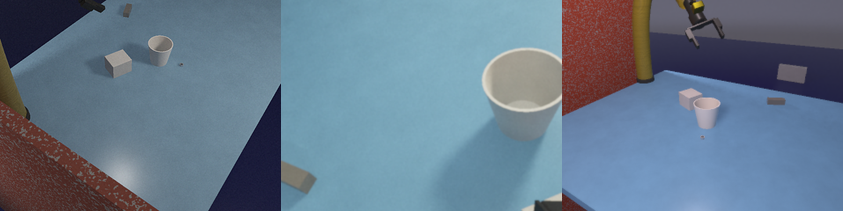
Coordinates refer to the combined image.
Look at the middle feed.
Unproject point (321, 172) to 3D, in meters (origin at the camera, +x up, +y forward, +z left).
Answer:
(-0.092, 0.411, 0.136)

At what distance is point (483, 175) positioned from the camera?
358 millimetres

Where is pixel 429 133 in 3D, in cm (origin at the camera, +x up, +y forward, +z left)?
(-3.8, 40.9, -1.0)

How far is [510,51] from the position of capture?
1.155 ft

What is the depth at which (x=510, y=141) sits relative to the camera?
37.6 centimetres

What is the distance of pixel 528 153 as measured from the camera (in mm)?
362

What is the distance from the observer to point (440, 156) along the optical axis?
385 mm

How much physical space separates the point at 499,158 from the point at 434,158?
0.079 metres

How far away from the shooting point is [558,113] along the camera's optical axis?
383 mm

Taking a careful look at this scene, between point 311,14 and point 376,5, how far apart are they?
0.499ft

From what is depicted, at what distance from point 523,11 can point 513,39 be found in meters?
0.065

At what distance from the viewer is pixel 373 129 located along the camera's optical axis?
435mm

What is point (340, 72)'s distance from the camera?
1.718ft

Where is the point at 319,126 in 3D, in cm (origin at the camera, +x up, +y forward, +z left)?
(-3.1, 46.2, 15.6)

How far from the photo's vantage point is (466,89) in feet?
1.439
